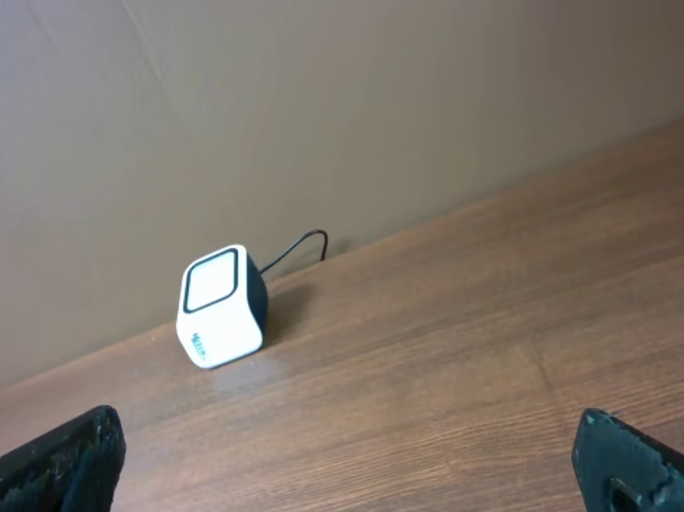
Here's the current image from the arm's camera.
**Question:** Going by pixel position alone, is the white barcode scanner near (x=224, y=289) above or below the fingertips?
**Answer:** Above.

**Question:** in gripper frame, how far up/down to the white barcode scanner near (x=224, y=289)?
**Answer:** Down: 7.0in.

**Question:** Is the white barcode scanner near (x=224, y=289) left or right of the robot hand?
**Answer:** Left.

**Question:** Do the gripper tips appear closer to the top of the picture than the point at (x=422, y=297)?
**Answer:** No.

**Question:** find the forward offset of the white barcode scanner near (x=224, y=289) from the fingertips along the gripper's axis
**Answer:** 15.2in.

